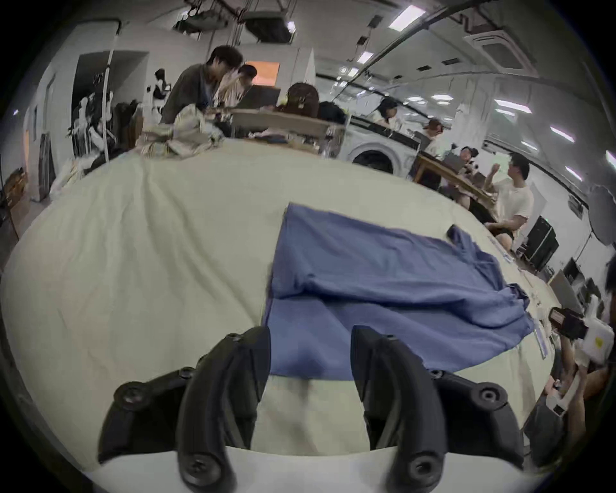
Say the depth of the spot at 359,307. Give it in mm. 196 mm.
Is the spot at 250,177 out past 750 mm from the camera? No.
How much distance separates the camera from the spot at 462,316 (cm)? 20.9 cm.
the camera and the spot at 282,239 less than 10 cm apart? No.
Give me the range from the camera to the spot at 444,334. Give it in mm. 181 mm.
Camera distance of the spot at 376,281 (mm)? 226 mm.
